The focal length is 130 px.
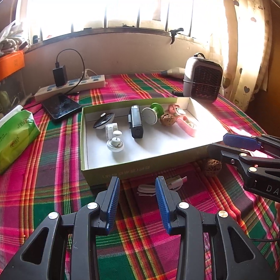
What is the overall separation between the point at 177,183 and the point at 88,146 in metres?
0.144

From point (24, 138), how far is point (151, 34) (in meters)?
0.600

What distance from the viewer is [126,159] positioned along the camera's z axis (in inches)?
7.45

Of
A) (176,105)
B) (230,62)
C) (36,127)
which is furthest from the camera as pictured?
(230,62)

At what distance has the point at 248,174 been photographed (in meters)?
0.075

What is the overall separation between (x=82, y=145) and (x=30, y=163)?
0.373 feet

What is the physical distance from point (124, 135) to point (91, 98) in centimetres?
17.8

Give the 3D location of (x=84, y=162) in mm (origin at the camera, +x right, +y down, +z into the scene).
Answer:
(-69, 28, 153)

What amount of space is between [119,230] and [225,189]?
0.157 m

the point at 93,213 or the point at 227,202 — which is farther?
the point at 227,202

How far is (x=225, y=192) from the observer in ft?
0.509

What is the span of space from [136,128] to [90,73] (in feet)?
1.283

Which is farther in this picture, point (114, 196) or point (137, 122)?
point (137, 122)

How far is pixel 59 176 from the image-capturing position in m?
0.160

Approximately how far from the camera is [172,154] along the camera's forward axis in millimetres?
158

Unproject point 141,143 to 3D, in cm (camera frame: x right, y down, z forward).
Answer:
(0.2, 0.6, 21.5)

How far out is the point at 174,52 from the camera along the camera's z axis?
533 mm

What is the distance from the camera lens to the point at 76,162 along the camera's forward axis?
0.593 ft

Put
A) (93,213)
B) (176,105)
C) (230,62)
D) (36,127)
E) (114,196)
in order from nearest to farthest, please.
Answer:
1. (93,213)
2. (114,196)
3. (36,127)
4. (176,105)
5. (230,62)

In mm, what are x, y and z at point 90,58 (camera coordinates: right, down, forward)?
(-204, -343, 448)

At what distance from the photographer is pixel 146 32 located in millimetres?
442

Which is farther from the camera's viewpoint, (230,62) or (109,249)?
(230,62)

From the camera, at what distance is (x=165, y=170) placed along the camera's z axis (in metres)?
0.180
